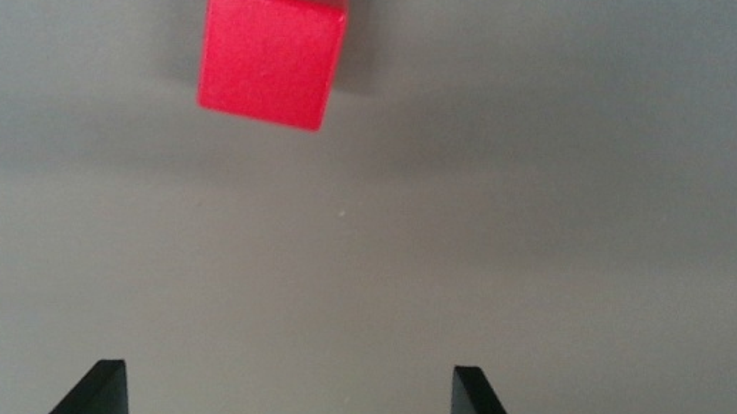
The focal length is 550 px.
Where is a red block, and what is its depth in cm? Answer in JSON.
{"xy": [278, 16], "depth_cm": 20.4}
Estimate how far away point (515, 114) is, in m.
0.272
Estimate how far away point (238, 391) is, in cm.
40.0
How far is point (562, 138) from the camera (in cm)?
27.9
